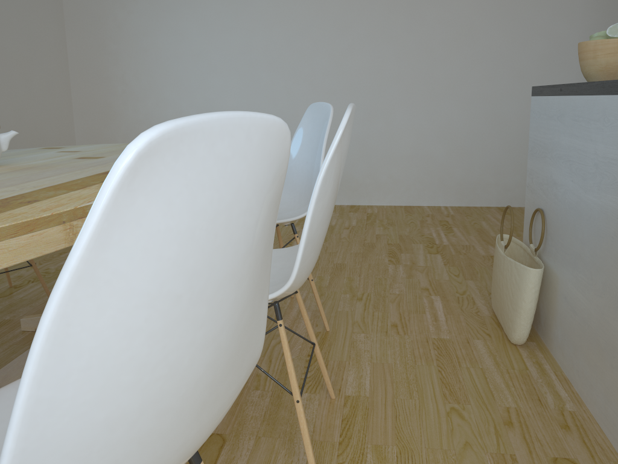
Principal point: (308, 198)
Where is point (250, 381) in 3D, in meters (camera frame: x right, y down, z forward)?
(-0.19, 0.60, 1.76)

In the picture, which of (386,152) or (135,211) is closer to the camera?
(135,211)

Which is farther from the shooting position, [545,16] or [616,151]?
[545,16]

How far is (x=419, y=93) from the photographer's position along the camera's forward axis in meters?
4.42

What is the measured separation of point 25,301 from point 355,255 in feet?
5.73

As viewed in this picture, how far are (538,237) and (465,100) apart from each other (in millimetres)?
2503

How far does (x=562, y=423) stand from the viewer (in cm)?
151

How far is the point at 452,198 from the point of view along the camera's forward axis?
14.9ft

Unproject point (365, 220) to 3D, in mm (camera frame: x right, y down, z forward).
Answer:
(431, 167, 4076)

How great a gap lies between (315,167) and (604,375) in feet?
3.89

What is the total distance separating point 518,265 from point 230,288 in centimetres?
158

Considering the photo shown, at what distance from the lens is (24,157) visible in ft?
6.16

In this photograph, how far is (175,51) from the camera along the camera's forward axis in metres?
4.62

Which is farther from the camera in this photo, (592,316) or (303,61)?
(303,61)

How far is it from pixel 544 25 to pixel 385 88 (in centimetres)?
131

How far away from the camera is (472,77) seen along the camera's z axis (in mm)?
4341

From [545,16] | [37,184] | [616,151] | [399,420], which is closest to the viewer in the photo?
[37,184]

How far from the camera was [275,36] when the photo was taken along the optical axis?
4486 millimetres

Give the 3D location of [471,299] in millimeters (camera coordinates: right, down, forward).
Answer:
(741, 465, 2442)

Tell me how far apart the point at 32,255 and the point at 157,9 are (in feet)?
13.7

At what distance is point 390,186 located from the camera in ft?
15.1

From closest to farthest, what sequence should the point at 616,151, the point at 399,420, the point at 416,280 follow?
the point at 616,151 < the point at 399,420 < the point at 416,280

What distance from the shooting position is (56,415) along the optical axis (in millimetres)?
445
